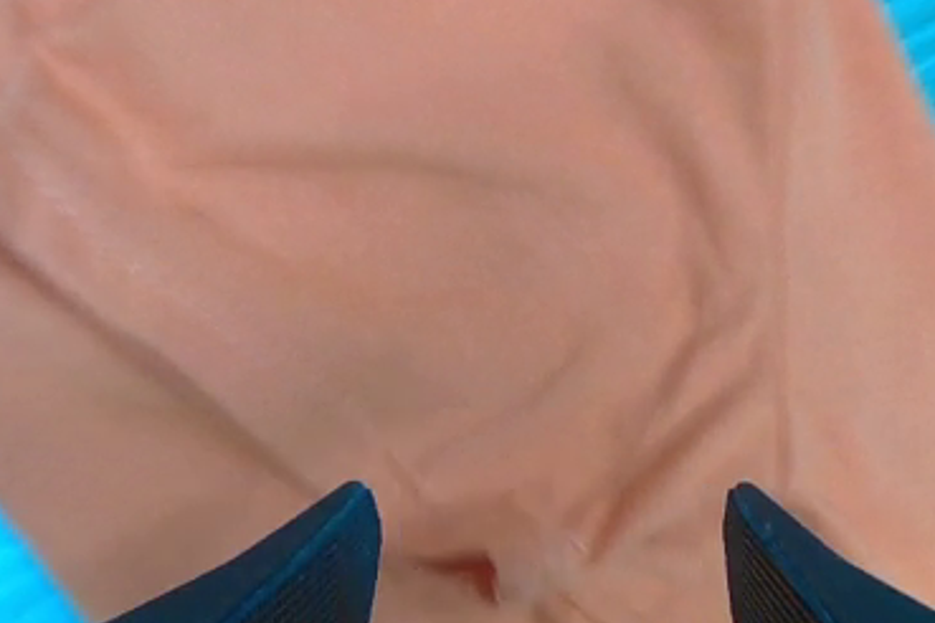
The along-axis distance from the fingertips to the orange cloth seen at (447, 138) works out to 10.2 centimetres.
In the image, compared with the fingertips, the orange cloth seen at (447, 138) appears higher.
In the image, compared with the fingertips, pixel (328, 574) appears lower.
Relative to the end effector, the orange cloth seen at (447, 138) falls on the left.
